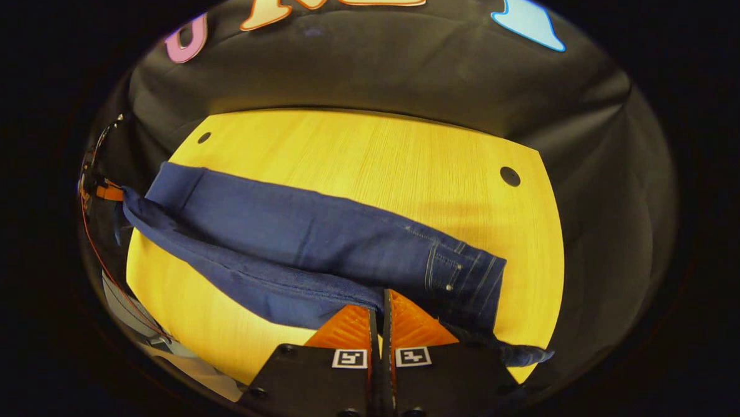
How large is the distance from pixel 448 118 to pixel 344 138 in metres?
0.263

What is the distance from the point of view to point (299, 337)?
227 mm

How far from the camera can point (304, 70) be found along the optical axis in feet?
1.117

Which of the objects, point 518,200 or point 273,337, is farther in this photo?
point 518,200

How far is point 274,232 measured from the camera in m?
0.304

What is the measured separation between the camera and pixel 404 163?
0.390 m

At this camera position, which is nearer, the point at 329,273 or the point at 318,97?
the point at 329,273

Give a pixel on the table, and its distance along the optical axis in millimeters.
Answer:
(378,159), 394 millimeters

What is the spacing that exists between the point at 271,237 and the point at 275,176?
0.149 meters

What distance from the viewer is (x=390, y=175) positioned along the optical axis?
37.5 centimetres

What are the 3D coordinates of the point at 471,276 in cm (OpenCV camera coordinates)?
(14.5, 11.1, 24.7)

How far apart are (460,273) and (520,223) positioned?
0.204 m

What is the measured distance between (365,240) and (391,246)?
0.039 m

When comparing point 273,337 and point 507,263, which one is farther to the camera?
point 507,263

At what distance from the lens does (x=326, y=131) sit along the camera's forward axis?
1.439 feet

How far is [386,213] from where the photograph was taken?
31.8 cm

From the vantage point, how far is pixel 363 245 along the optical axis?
29.3 centimetres

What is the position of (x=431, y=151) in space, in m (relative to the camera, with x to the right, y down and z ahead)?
(0.134, -0.140, 0.409)
